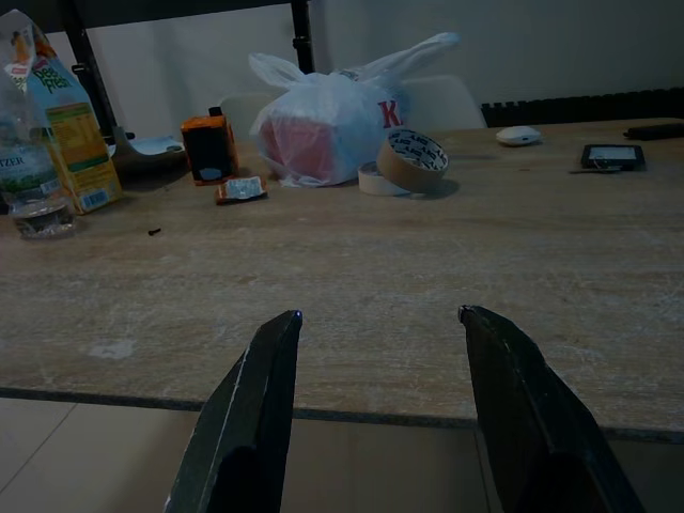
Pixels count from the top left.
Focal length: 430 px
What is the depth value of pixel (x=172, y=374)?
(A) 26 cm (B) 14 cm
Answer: A
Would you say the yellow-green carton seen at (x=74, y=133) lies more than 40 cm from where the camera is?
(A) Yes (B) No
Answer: A
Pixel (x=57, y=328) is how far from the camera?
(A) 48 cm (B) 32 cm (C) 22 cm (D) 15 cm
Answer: B
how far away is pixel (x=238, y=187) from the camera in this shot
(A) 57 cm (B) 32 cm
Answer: A
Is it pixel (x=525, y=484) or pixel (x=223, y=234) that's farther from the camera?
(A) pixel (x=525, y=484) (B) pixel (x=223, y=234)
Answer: B
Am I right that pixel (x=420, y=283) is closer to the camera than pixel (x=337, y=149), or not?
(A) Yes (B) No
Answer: A
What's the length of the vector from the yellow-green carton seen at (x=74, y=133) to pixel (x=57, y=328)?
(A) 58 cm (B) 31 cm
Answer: B
